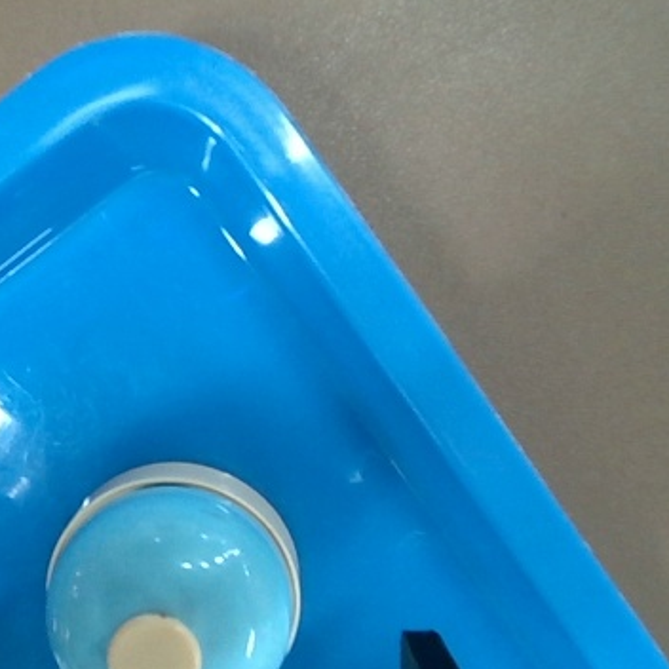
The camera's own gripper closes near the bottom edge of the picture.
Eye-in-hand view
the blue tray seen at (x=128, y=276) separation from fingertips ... 89 millimetres.
